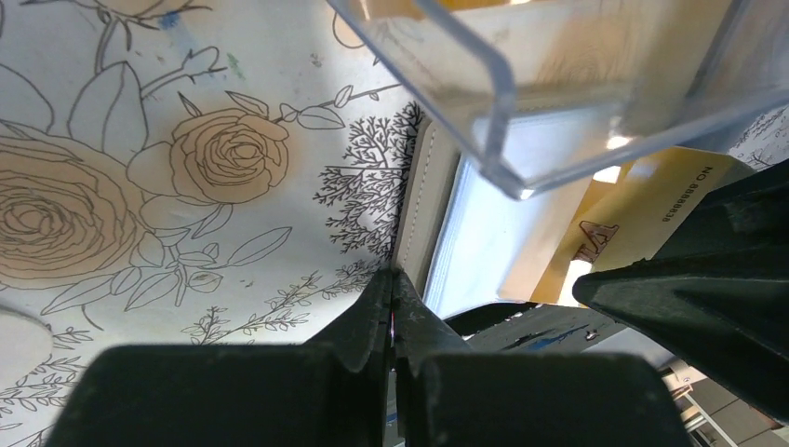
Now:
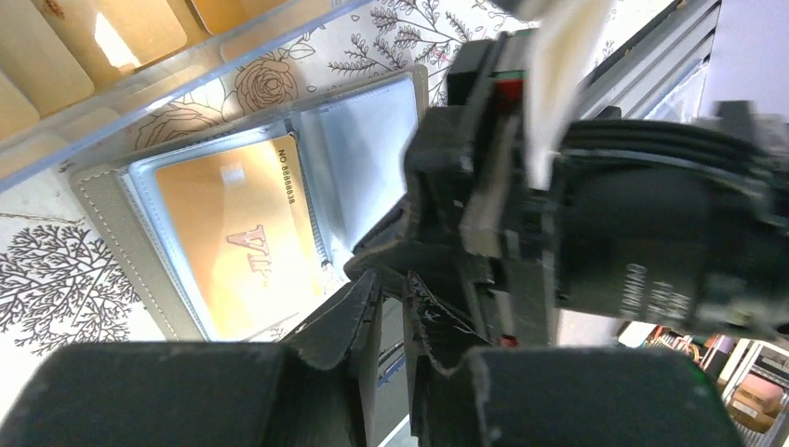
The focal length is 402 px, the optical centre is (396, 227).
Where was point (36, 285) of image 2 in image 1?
[383, 167]
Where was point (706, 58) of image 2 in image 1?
out of view
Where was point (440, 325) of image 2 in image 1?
on the gripper
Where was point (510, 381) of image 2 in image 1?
on the gripper
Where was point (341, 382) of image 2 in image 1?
on the gripper
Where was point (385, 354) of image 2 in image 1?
[527, 338]
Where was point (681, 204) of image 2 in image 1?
out of view
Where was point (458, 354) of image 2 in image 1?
on the gripper
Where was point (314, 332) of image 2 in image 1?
on the gripper
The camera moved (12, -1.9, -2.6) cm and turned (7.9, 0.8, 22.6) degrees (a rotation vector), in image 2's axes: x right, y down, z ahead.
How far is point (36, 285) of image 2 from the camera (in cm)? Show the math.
In image 1: (383, 167)
Lens distortion: small
With the camera's turn undone = (383, 167) rotated by (-7.9, -0.8, -22.6) degrees = (367, 232)
Disparity in x = 367 − 36 = 331 px
Pixels from centre = 367 − 396 = -29 px
Depth = (focal length × move right − pixels from centre × move ahead) / disparity = (402 × 12 − (-29) × (-2.6)) / 331 = (4824 − 75.4) / 331 = 4748.6 / 331 = 14.3 cm
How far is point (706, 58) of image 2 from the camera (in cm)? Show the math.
In image 1: out of view, so can't triangulate
Depth by eye ≈ 46.1 cm
